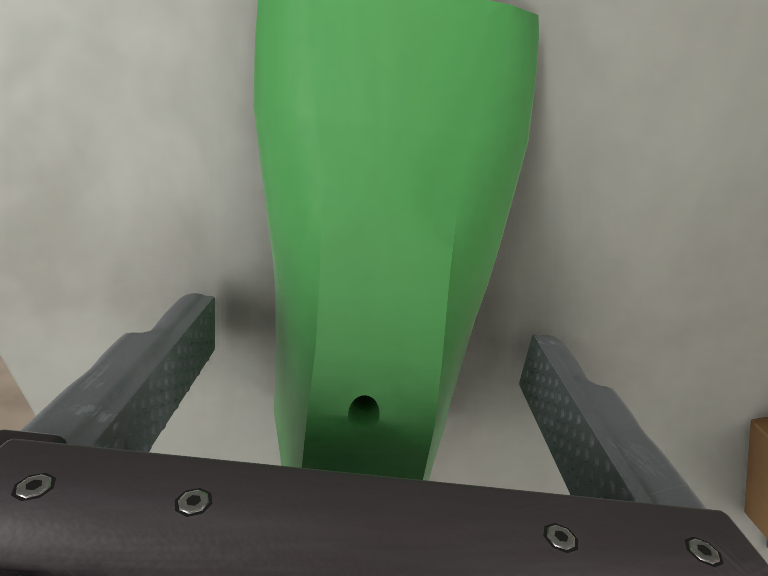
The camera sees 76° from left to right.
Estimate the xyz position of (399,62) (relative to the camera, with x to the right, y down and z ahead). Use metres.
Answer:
(0.004, -0.056, 0.121)

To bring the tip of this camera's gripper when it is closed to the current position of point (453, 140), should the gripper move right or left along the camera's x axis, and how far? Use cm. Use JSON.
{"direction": "right", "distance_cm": 2.1}

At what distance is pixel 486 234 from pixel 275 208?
0.057 m

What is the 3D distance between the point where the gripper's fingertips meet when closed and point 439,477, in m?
0.073

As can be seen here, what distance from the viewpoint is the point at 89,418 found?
95 millimetres

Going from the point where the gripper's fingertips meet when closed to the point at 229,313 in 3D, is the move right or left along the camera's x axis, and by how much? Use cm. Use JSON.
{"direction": "left", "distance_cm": 5.0}

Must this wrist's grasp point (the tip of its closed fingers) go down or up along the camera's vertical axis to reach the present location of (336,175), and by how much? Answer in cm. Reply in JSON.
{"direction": "up", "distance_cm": 4.5}

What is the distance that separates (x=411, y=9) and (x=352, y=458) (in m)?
0.110

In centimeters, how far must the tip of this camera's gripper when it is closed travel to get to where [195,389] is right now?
7.2

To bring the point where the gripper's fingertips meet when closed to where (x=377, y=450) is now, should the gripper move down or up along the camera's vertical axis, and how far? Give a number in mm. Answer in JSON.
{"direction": "down", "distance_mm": 19}

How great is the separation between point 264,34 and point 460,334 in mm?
95

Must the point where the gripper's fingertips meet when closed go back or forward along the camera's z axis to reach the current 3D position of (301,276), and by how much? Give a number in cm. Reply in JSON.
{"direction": "back", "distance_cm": 4.3}

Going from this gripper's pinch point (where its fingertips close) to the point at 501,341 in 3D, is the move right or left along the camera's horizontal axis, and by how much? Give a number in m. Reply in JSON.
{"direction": "right", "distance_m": 0.046}

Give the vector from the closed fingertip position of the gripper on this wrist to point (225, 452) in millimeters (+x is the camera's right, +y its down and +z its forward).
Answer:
(-59, 47, 30)

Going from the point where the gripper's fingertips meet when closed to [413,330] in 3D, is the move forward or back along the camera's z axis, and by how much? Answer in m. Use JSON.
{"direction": "back", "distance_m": 0.052}

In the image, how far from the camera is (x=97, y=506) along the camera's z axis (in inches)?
2.47

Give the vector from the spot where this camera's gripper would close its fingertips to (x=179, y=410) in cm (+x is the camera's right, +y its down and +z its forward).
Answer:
(-7.4, 2.9, 2.3)

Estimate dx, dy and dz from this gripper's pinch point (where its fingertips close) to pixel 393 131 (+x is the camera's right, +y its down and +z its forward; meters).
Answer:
(0.006, -0.056, -0.042)

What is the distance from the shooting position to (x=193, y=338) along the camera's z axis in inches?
5.51

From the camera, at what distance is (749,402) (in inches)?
7.21
